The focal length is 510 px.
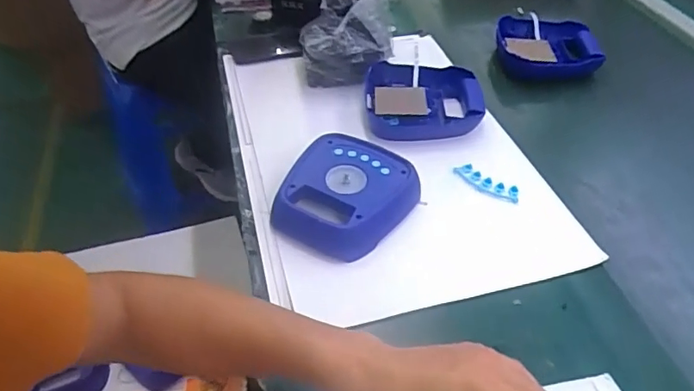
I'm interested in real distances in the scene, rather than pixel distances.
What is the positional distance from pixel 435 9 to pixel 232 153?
0.713 m

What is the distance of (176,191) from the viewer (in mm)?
1513

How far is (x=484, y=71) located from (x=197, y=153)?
849 millimetres

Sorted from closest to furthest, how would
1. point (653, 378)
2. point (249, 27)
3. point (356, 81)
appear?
point (653, 378) → point (356, 81) → point (249, 27)

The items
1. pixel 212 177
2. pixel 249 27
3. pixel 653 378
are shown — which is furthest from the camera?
pixel 212 177

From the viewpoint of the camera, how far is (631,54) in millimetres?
1166

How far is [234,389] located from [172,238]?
1.458 feet

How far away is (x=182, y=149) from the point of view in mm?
1446

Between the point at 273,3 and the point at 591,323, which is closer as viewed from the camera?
the point at 591,323

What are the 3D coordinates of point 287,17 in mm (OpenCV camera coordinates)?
(-115, -343, 991)

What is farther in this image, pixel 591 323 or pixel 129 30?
pixel 129 30

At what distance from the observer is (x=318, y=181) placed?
653 mm

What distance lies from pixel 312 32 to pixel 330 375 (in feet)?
1.920

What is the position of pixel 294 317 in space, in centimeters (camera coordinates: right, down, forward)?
(-4.5, 10.5, 44.1)

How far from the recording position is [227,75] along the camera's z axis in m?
0.886

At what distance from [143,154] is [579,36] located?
1.163 m

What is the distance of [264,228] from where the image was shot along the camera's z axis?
0.653 metres

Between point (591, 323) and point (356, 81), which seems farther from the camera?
point (356, 81)

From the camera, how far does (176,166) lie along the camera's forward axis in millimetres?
1482

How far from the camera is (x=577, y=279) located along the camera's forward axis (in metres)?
0.583

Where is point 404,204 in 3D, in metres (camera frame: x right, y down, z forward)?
(0.071, 0.011, 0.634)

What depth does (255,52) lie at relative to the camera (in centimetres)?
95.0

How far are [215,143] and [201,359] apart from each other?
102.2 centimetres
